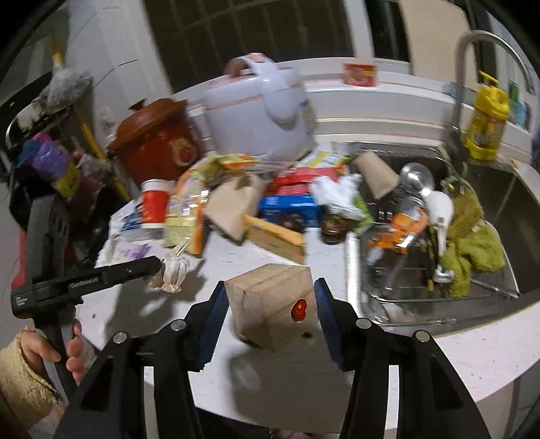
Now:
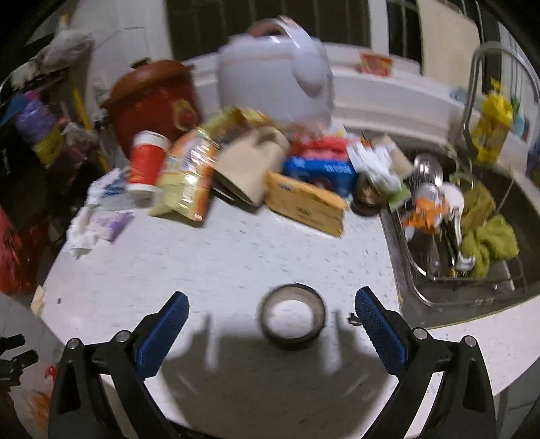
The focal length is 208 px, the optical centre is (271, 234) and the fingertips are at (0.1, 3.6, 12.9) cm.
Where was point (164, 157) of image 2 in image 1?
[168, 198]
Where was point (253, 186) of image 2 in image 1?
[234, 227]
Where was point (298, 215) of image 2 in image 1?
[271, 247]
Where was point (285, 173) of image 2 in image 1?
[260, 212]
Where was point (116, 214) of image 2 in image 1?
[136, 245]
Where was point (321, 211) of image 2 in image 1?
[286, 245]
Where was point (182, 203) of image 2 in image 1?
[183, 240]
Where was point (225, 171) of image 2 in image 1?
[212, 215]
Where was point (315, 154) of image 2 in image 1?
[288, 189]
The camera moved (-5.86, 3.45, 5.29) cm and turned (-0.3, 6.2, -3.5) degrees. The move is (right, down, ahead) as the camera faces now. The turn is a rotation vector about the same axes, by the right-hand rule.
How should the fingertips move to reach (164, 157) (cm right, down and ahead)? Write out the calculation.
Match in image 1: (168, 198)
Lens distortion: too large to triangulate
Estimated depth ~ 25.8 cm
Right of the camera ~ -15.6 cm
Down from the camera ~ -11.2 cm
Offset = (right, down, depth) - fingertips = (-15.6, -11.2, 25.8) - (0.1, 3.6, 12.9) = (-15.7, -14.8, 12.9) cm
Is that point where the fingertips would close? no
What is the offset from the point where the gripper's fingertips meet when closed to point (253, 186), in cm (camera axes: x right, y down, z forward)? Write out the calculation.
Match in image 1: (234, 227)
Lens distortion: small
Corrected for the turn = (234, 227) rotated by (0.3, -6.2, 3.5) degrees = (211, 223)
Parallax in x = 211 - 253 = -42 px
Pixels from centre = 211 - 271 = -60 px
Depth = (focal length * move right - pixels from centre * move ahead) / parallax = (208 * (-5.86) - (-60) * 5.29) / (-42) = (-1218.88 - (-317.4)) / (-42) = -901.48 / (-42) = 21.5 cm
Right of the camera = (x - centre x) * depth / focal length = (253 - 271) * 21.5 / 208 = -1.9 cm
Down from the camera = (y - centre y) * depth / focal length = (186 - 234) * 21.5 / 208 = -5.0 cm
Offset = (right, down, depth) - fingertips = (-1.9, -5.0, 21.5) - (0.1, 3.6, 12.9) = (-2.0, -8.6, 8.6) cm
Is that point where the fingertips would close? no
